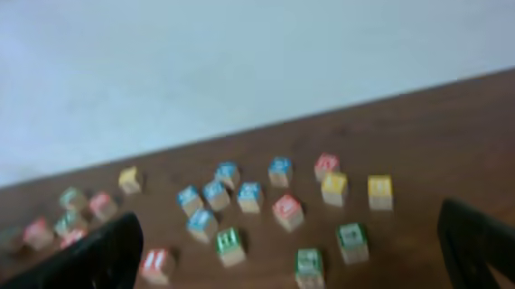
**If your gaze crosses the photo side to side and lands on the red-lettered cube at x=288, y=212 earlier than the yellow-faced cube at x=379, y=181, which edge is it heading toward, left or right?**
Right.

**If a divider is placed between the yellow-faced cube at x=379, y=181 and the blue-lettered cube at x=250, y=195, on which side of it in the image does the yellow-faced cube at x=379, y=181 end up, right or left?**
Right.

